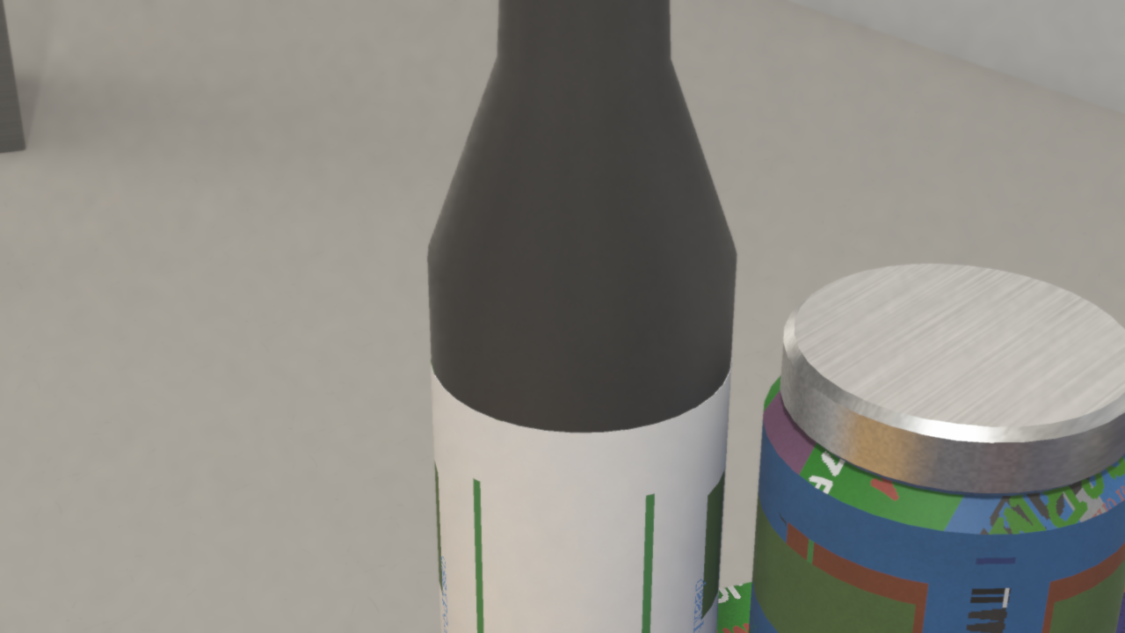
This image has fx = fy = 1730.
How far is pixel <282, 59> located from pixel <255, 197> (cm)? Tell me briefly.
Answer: The estimated distance from pixel <255, 197> to pixel <282, 59> is 65cm.
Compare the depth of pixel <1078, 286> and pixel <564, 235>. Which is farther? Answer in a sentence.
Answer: Ranking pixel <1078, 286> and pixel <564, 235> by depth, the farther comes out as pixel <1078, 286>.
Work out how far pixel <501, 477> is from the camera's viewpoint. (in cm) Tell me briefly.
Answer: In camera coordinates, pixel <501, 477> has a depth of 33cm.
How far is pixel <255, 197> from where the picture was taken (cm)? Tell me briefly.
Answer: The image puts pixel <255, 197> at a depth of 277cm.
